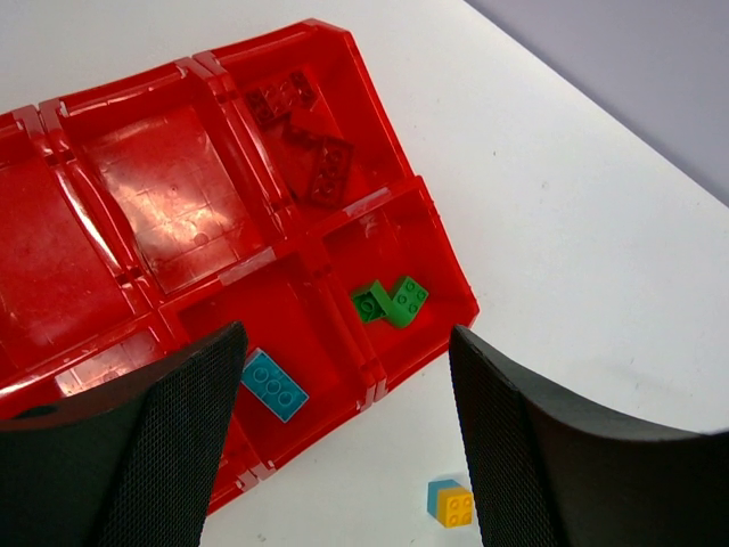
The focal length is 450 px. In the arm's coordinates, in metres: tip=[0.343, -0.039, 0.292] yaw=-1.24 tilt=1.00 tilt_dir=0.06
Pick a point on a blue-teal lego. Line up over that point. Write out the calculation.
Blue-teal lego: at (267, 381)
Spot straight below the gripper: (238, 312)
Gap right in the image ≈ 0.024 m
Gap up in the image ≈ -0.060 m
Image right, in the arm's axes = (cos(yaw), sin(yaw)) = (cos(-1.24), sin(-1.24)) = (0.325, -0.946)
Image up, in the arm's axes = (-sin(yaw), cos(yaw)) = (0.946, 0.325)
Move = gap right × image right + gap up × image up = 0.024 × (0.325, -0.946) + (-0.060) × (0.946, 0.325) = (-0.049, -0.042) m
Target = tip + move = (0.343, -0.039) + (-0.049, -0.042) = (0.294, -0.081) m
Distance to move = √((-0.049)² + (-0.042)²) = 0.065 m
Lined up before moving (within 0.02 m)? 0.065 ≥ 0.02, so no
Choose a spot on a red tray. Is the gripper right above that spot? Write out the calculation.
Red tray: at (231, 182)
Spot straight below the gripper: (238, 312)
Gap right in the image ≈ -0.010 m
Gap up in the image ≈ 0.118 m
Image right, in the arm's axes = (cos(yaw), sin(yaw)) = (cos(-1.24), sin(-1.24)) = (0.325, -0.946)
Image up, in the arm's axes = (-sin(yaw), cos(yaw)) = (0.946, 0.325)
Move = gap right × image right + gap up × image up = -0.010 × (0.325, -0.946) + 0.118 × (0.946, 0.325) = (0.108, 0.048) m
Target = tip + move = (0.343, -0.039) + (0.108, 0.048) = (0.451, 0.009) m
Distance to move = √(0.108² + 0.048²) = 0.118 m
Lined up (within 0.02 m)? 0.118 ≥ 0.02, so no
